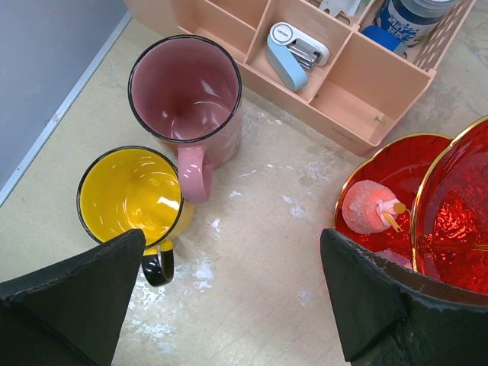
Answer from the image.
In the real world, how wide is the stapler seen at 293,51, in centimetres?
5.6
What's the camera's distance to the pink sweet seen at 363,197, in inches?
11.6
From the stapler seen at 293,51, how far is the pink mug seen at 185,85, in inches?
4.6
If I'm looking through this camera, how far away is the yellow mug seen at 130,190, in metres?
0.316
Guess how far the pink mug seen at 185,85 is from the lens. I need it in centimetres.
28.9
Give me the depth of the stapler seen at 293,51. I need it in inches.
12.0
